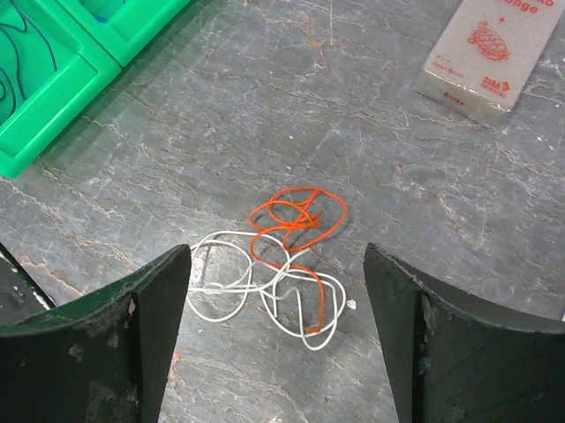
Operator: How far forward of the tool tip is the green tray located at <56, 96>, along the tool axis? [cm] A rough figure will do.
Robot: Around 15 centimetres to go.
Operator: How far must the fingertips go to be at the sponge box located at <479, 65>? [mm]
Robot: 217 millimetres from the fingertips.
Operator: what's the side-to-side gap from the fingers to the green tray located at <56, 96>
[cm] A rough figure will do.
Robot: 16 centimetres to the left, approximately.
